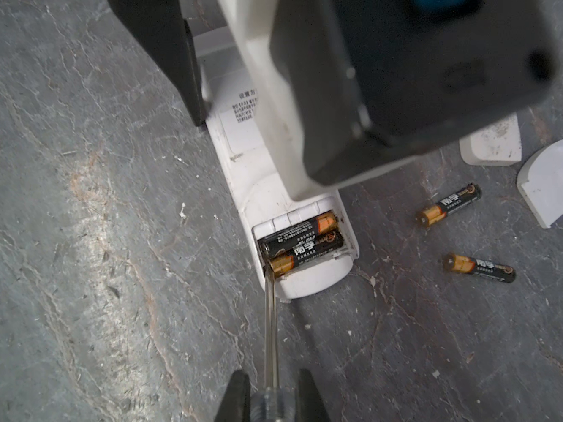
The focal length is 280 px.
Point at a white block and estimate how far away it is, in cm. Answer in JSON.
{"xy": [490, 147], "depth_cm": 18.3}
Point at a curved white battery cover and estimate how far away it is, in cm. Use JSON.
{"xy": [553, 183], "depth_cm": 19.7}
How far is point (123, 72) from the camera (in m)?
0.164
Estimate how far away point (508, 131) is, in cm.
18.7
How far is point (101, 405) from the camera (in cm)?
14.3
